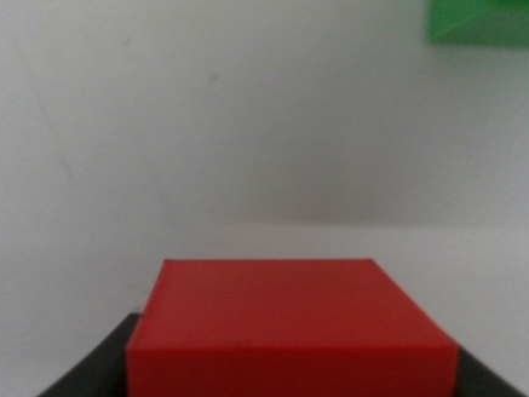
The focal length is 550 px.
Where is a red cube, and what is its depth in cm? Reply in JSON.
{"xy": [285, 346], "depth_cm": 8.6}
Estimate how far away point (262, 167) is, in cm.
18.2
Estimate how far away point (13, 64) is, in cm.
17.7
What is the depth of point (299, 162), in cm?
18.2
